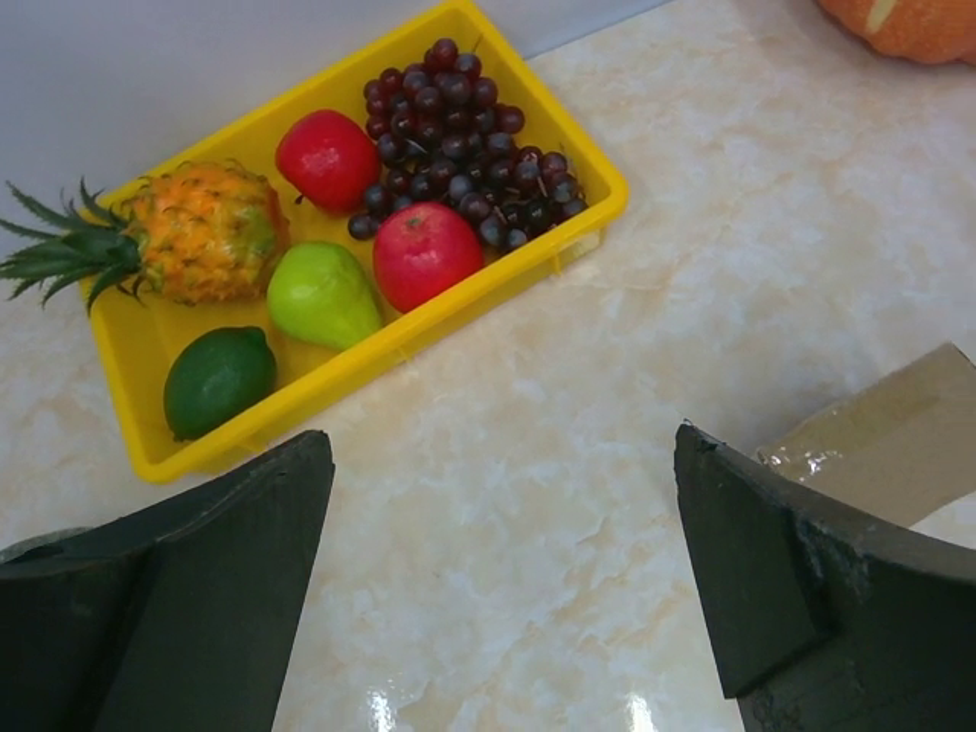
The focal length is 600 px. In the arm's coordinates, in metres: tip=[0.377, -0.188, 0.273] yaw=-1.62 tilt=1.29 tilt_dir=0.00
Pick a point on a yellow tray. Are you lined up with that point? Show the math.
Yellow tray: at (141, 339)
Where the gripper would land if it went straight down: (566, 554)
Gap right in the image ≈ -0.309 m
Gap up in the image ≈ 0.152 m
Image right, in the arm's axes = (cos(yaw), sin(yaw)) = (cos(-1.62), sin(-1.62)) = (-0.049, -0.999)
Image up, in the arm's axes = (-sin(yaw), cos(yaw)) = (0.999, -0.049)
Move = gap right × image right + gap up × image up = -0.309 × (-0.049, -0.999) + 0.152 × (0.999, -0.049) = (0.167, 0.301) m
New position = tip + move = (0.377, -0.188) + (0.167, 0.301) = (0.544, 0.113) m
Distance to move = √(0.167² + 0.301²) = 0.344 m
Lined up (within 0.02 m)? 0.344 ≥ 0.02, so no
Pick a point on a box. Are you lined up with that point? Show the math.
Box: at (889, 450)
Where the gripper would land if it went straight down: (566, 554)
Gap right in the image ≈ 0.156 m
Gap up in the image ≈ 0.032 m
Image right, in the arm's axes = (cos(yaw), sin(yaw)) = (cos(-1.62), sin(-1.62)) = (-0.049, -0.999)
Image up, in the arm's axes = (-sin(yaw), cos(yaw)) = (0.999, -0.049)
Move = gap right × image right + gap up × image up = 0.156 × (-0.049, -0.999) + 0.032 × (0.999, -0.049) = (0.024, -0.157) m
New position = tip + move = (0.377, -0.188) + (0.024, -0.157) = (0.401, -0.345) m
Distance to move = √(0.024² + (-0.157)²) = 0.159 m
Lined up (within 0.02 m)? 0.159 ≥ 0.02, so no
